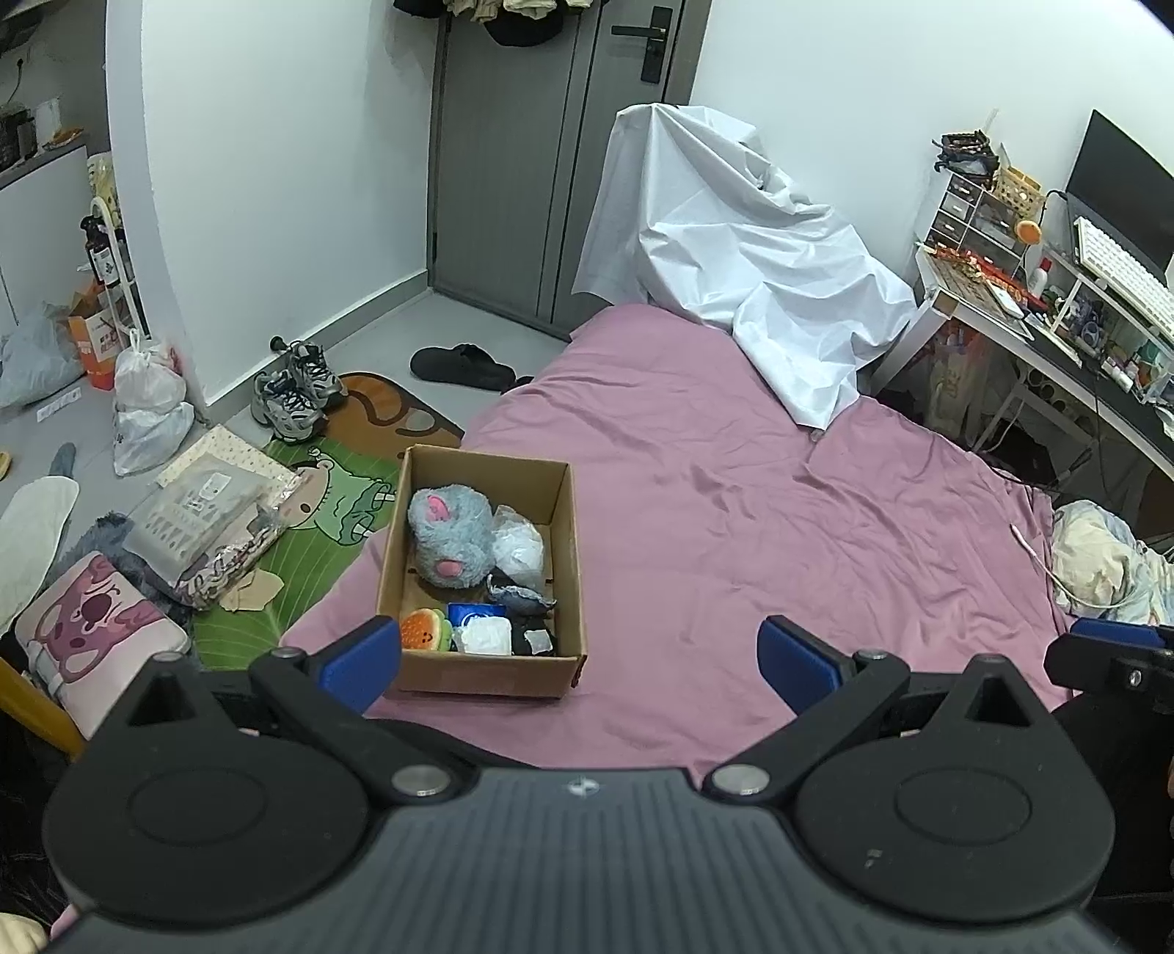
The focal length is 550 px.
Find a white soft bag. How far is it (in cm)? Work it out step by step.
Pixel: (518, 551)
Edge pixels: (491, 548), (544, 548)
Size in the image = 544 − 491 = 53 px
Actual size ≈ 4.6 cm
Depth = focal length × actual size / size in the image = 550 × 4.6 / 53 = 47.7 cm
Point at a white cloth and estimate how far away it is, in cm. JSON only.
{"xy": [749, 257], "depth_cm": 92.2}
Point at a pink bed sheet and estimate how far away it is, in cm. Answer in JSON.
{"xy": [734, 529], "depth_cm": 57.3}
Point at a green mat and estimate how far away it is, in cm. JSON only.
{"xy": [323, 529], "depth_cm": 101.7}
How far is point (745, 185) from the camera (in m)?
0.876
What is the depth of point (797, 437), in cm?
70.0
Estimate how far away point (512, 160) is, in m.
1.320
